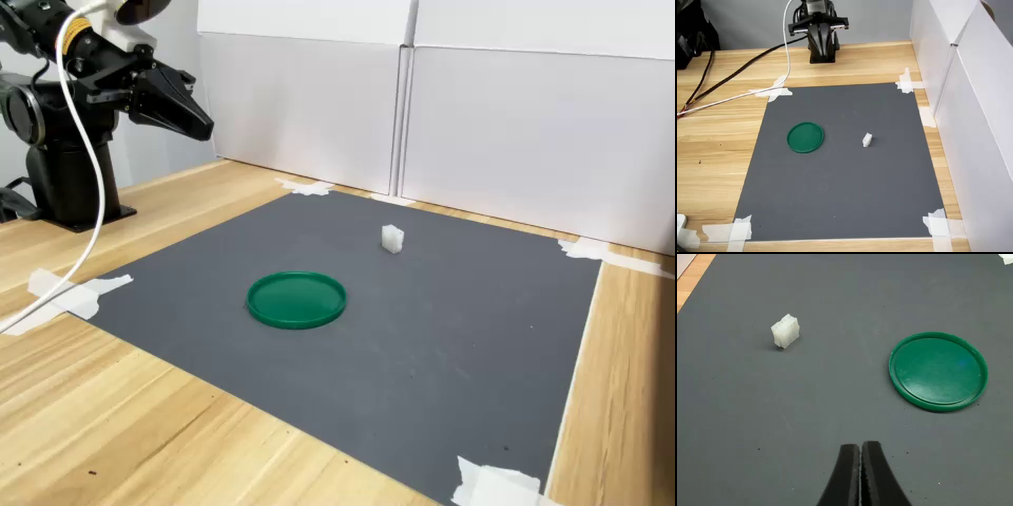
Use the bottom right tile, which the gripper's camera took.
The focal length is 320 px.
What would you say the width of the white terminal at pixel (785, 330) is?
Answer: 1.2 inches
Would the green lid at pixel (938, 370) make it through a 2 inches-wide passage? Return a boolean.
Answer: false
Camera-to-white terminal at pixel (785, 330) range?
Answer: 12.4 inches
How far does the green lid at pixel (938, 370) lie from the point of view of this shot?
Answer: 11.5 inches
